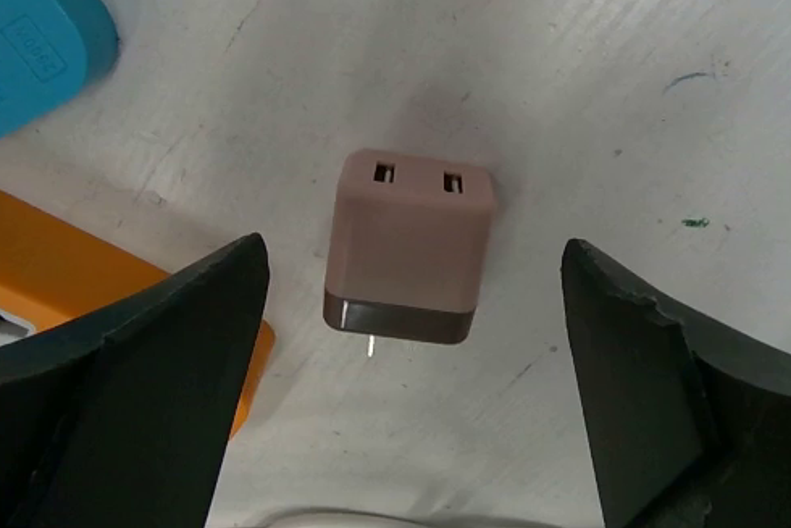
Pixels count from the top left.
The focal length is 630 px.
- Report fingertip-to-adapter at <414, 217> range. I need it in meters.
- 0.011 m
